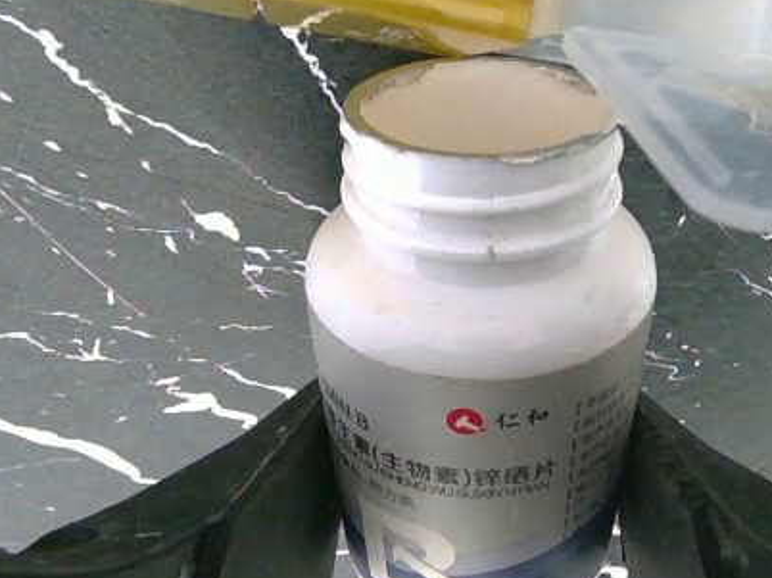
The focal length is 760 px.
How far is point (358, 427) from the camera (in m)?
0.105
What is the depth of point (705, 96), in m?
0.065
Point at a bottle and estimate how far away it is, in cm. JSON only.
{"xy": [484, 273], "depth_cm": 9.1}
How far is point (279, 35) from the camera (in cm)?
11.7
